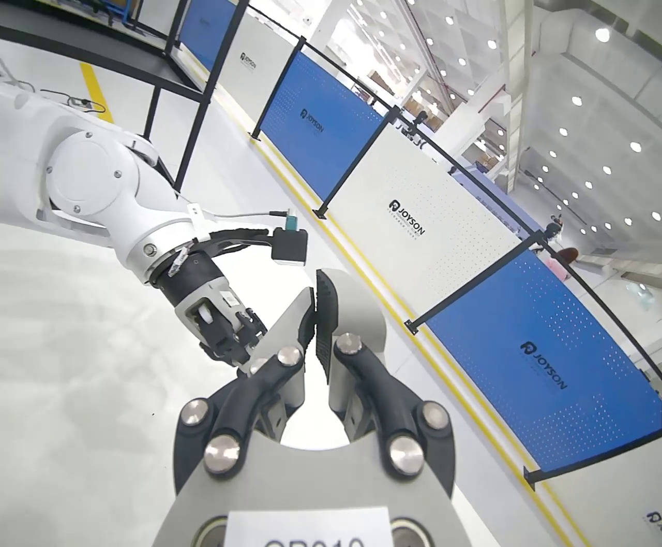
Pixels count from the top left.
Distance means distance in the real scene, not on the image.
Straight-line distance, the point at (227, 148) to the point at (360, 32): 4956 millimeters.
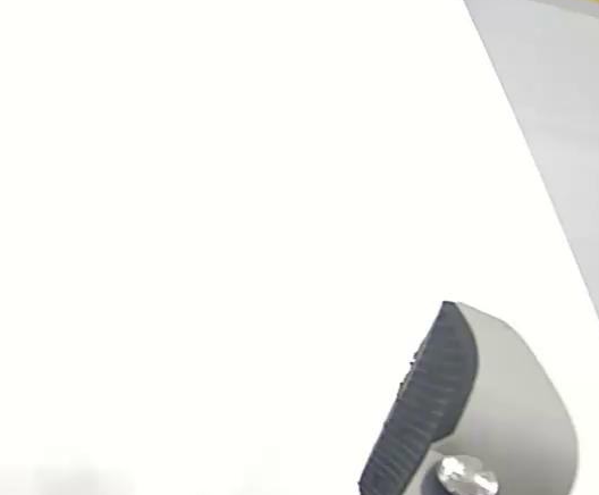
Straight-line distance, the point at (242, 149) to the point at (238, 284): 83 millimeters.
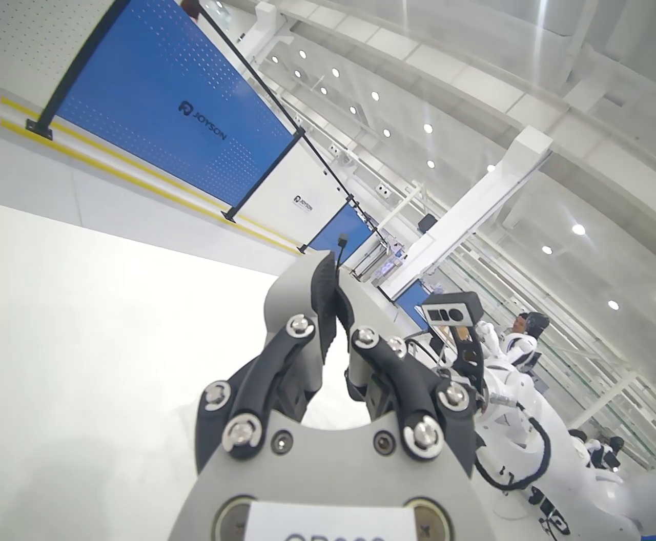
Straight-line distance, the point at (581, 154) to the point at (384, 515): 5499 millimeters.
